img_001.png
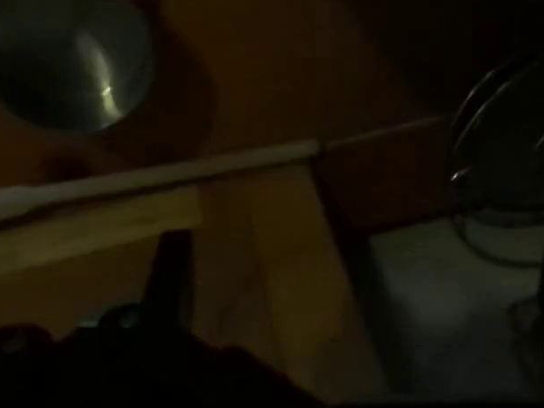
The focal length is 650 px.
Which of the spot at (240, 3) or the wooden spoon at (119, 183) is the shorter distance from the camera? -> the spot at (240, 3)
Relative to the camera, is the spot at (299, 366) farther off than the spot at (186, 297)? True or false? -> true
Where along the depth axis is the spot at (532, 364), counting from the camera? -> ~415 millimetres
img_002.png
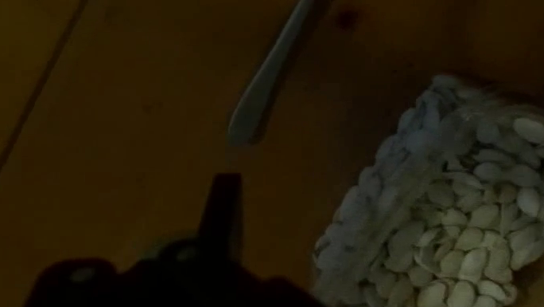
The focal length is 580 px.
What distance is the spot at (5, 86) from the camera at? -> ~263 millimetres
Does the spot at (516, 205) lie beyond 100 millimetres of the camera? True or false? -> true
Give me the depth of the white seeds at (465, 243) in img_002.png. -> ~312 millimetres
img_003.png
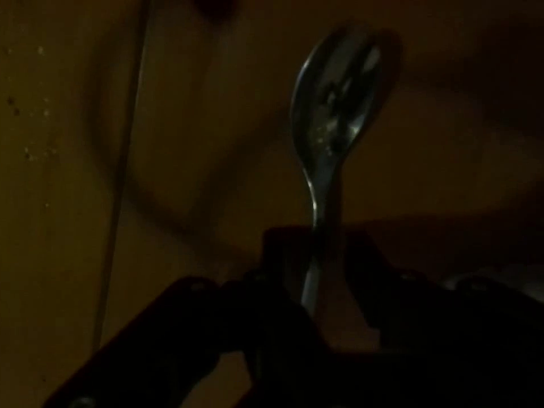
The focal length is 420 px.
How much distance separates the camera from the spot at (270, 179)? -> ~164 millimetres
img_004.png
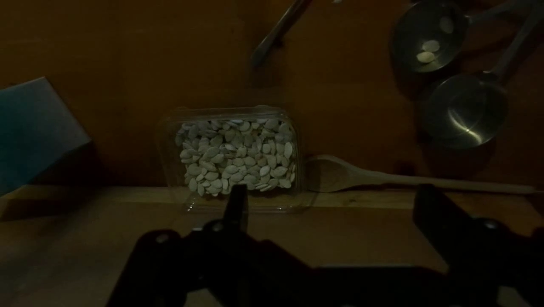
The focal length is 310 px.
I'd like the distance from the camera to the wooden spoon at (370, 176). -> ~431 millimetres
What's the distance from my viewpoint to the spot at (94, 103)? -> ~460 millimetres
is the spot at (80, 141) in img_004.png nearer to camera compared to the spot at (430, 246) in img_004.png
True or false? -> false
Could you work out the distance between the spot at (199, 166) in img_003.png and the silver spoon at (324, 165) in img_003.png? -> ~48 millimetres
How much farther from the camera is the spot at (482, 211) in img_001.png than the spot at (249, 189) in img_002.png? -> 151 millimetres
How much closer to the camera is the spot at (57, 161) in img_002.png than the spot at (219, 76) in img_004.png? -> 120 millimetres
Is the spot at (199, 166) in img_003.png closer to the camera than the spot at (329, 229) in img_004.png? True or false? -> true
